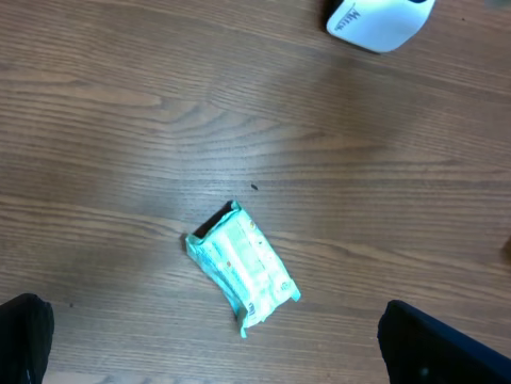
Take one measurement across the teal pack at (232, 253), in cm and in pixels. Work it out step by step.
Physical size: about 11.6 cm
Opposite edges: (209, 218), (271, 314)
Apparent size = sqrt((271 - 209)^2 + (314 - 218)^2) = 114 px
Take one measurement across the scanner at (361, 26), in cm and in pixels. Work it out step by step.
Physical size: about 9.9 cm
Opposite edges: (323, 26), (422, 26)
Apparent size = 422 - 323 = 99 px
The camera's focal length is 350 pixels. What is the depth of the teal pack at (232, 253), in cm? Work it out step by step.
Depth = focal length * physical size / apparent size = 350 * 11.6 / 114 = 35.6 cm
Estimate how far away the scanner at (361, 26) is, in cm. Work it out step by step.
Depth = focal length * physical size / apparent size = 350 * 9.9 / 99 = 35.0 cm
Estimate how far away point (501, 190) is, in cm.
44.0
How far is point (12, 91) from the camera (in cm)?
32.7
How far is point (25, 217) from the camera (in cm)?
32.8
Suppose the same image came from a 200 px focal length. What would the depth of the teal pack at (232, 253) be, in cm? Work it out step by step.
Depth = focal length * physical size / apparent size = 200 * 11.6 / 114 = 20.4 cm
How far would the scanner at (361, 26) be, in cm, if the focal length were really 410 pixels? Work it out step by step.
Depth = focal length * physical size / apparent size = 410 * 9.9 / 99 = 41.0 cm
